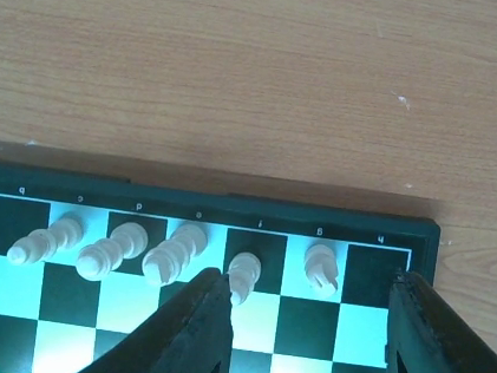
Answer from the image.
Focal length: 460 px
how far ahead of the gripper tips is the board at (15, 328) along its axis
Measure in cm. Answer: 10.0
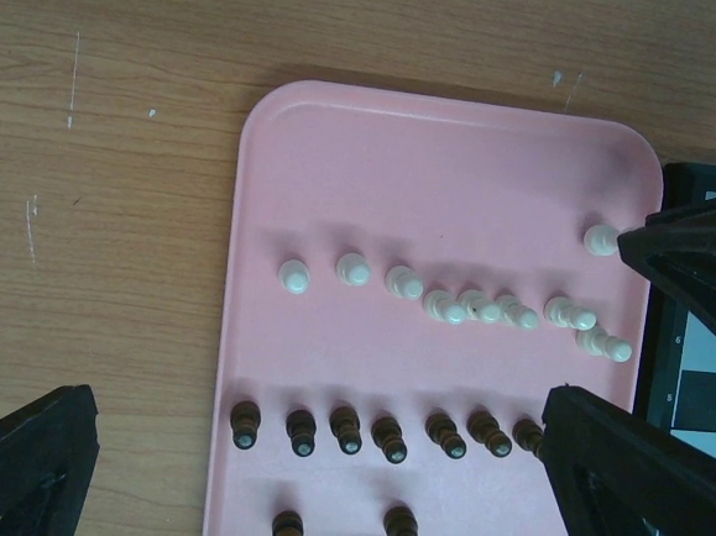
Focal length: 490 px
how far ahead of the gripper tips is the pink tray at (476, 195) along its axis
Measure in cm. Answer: 17.0
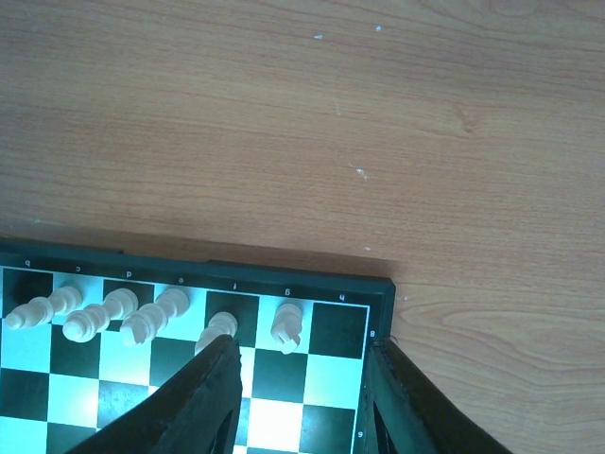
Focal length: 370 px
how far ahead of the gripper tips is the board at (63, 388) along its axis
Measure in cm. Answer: 8.7
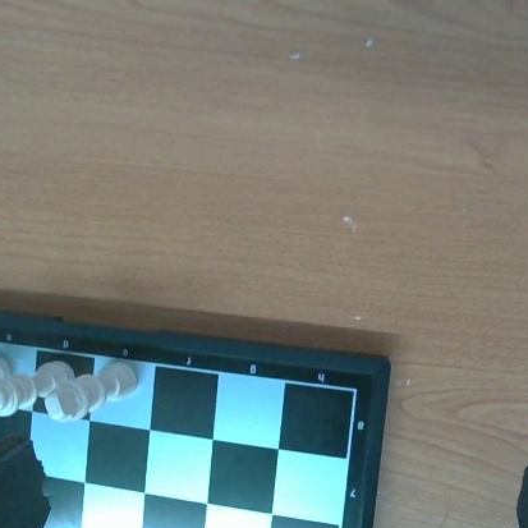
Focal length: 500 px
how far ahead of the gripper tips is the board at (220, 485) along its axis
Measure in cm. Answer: 10.3
